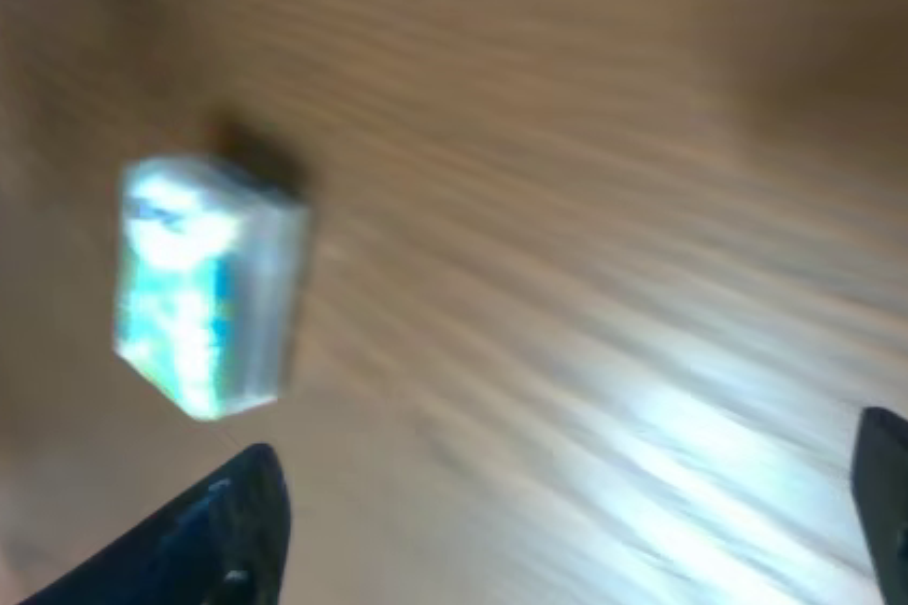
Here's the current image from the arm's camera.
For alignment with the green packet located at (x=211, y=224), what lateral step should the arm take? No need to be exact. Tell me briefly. 0.10 m left, approximately.
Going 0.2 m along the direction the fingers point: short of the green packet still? no
